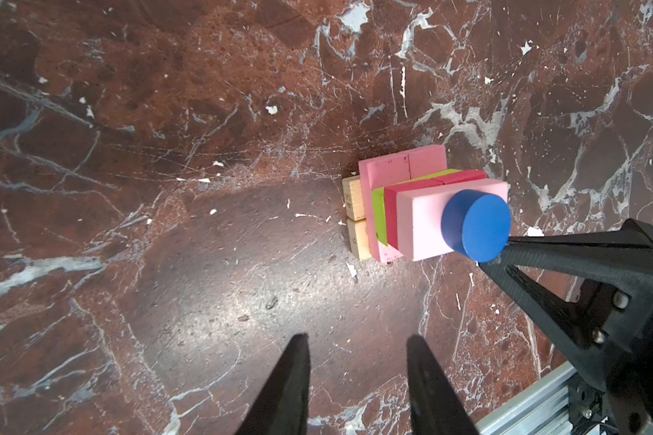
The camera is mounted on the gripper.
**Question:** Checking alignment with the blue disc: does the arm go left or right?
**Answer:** Right, that's it.

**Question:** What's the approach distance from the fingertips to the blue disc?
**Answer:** I'd say 2.1in.

